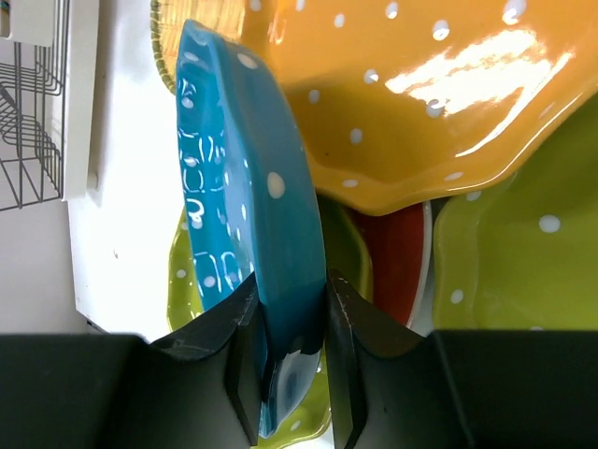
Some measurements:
Locate any orange dotted bowl with one point.
[402, 103]
Camera distance of pixel [286, 191]? A rough figure will do.
That's 0.11 metres.
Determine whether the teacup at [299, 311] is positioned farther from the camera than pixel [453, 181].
I can't find the teacup in this picture.
What's the camera's distance to pixel [504, 18]? A rough figure will do.
About 0.13 metres.
At which pixel can you see a green dotted bowl, and how far away, in m?
[505, 262], 0.16 metres
